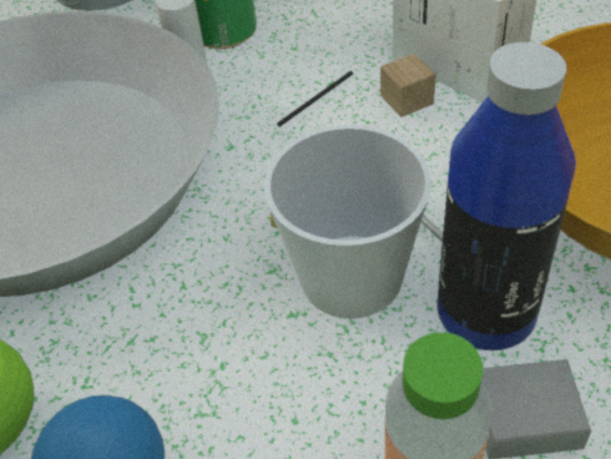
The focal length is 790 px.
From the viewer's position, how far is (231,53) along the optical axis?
599mm

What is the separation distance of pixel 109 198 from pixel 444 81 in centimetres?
24.3

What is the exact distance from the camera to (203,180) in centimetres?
51.2

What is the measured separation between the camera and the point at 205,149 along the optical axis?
46.5cm

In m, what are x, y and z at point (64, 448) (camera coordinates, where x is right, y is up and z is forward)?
(-0.099, -0.090, 0.338)

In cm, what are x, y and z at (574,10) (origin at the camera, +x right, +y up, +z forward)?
(21.2, 17.3, 60.8)

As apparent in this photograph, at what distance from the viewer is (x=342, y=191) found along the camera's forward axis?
446 mm

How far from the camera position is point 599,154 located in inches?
19.56

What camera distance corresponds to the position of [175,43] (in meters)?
0.54

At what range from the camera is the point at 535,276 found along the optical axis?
14.65 inches

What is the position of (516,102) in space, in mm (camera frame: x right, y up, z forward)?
(83, 50, 304)

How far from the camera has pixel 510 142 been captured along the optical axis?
318mm

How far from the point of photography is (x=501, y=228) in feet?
1.12
